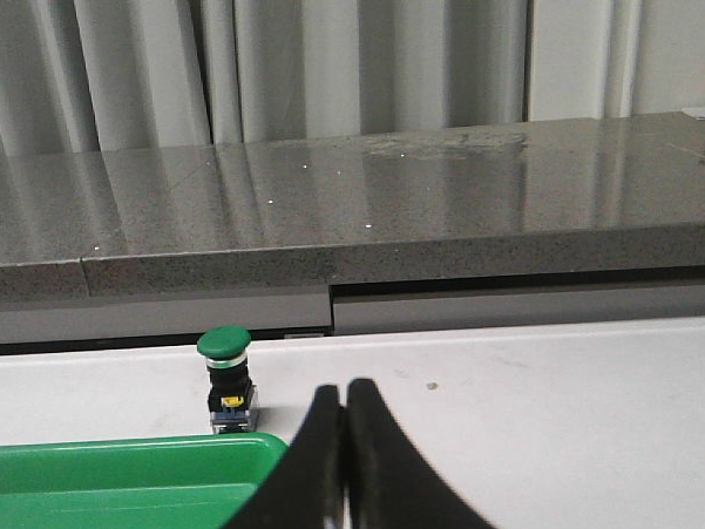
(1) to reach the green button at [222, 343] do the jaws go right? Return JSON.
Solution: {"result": false}
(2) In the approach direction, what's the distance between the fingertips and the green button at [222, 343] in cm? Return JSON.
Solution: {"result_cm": 26.7}
